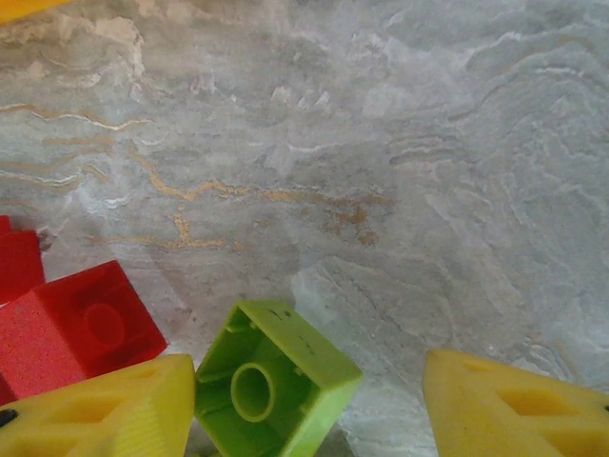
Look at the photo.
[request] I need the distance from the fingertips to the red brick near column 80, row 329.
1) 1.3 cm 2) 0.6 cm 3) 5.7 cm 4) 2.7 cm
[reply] 3
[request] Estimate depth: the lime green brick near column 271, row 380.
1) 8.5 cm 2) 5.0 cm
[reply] 1
